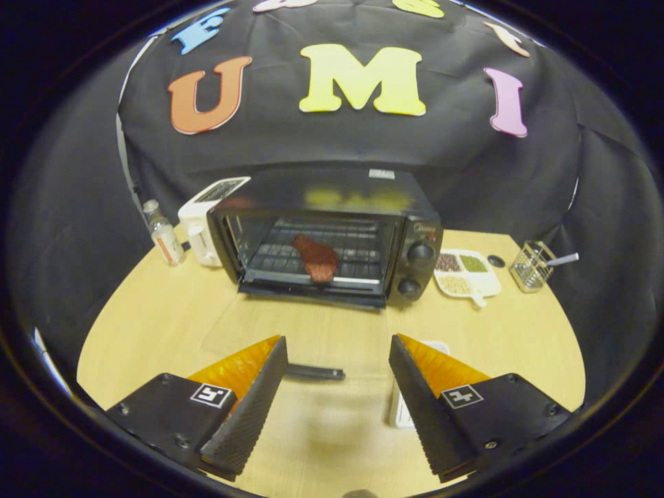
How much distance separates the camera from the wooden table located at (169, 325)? 12.6 inches
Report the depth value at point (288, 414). 8.0 inches
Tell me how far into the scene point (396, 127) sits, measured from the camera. 20.8 inches
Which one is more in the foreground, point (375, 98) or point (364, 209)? point (364, 209)
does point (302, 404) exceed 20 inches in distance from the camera no
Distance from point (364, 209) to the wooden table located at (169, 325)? 16.9 inches
